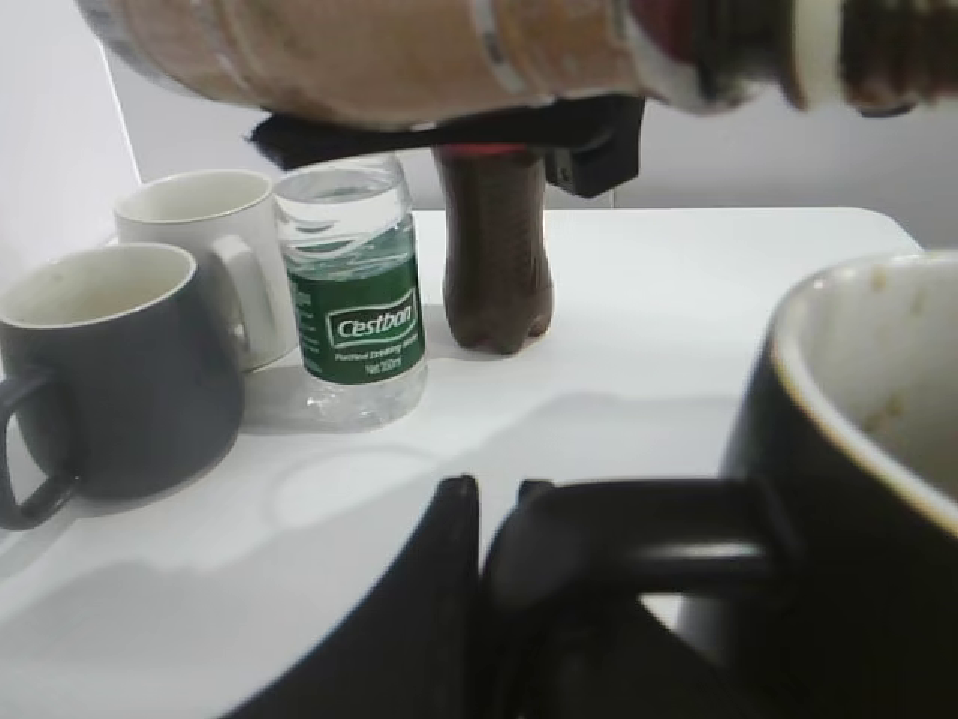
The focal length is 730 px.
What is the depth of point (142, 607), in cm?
26.3
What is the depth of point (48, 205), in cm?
50.8
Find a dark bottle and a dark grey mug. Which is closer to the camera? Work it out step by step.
Dark bottle: at (494, 255), depth ≈ 37.0 cm
Dark grey mug: at (111, 375), depth ≈ 27.9 cm
Compare the depths: 27.9 < 37.0
Closer to the camera: dark grey mug
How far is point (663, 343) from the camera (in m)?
0.401
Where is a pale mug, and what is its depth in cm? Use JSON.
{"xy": [193, 240], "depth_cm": 35.0}
